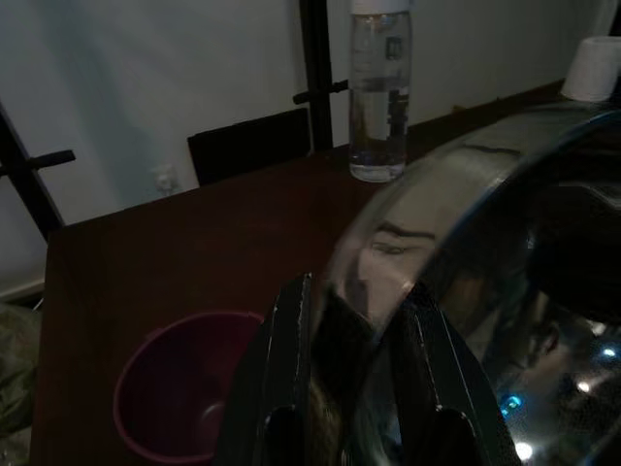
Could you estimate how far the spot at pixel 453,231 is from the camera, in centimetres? 7.3 cm
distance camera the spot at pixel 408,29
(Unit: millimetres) 412 mm
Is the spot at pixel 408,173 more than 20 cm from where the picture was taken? no
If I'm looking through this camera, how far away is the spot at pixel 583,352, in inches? 6.8 in
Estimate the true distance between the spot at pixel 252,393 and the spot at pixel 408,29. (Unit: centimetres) 43.4 cm
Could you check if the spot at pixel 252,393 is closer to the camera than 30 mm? no
